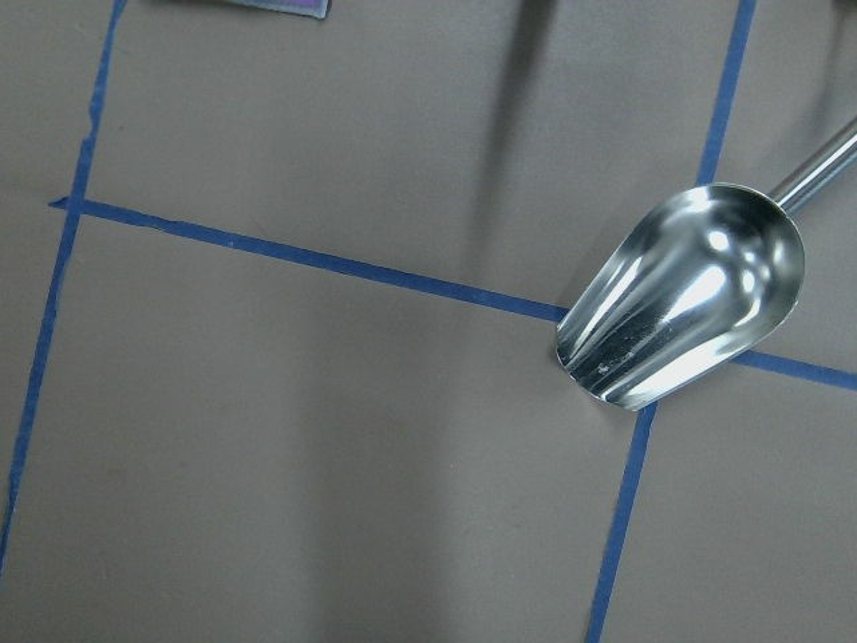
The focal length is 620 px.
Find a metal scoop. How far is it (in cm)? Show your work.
Location: (706, 275)
Edges: (681, 193), (764, 336)
Size in the image = √((764 - 681)² + (336 - 193)²) = 165 px
True size ≈ 9.5 cm
Distance from the camera = focal length × true size / size in the image = 620 × 9.5 / 165 = 35.7 cm
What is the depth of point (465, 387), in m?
0.400
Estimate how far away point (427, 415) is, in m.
0.402
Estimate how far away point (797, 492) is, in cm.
38.5
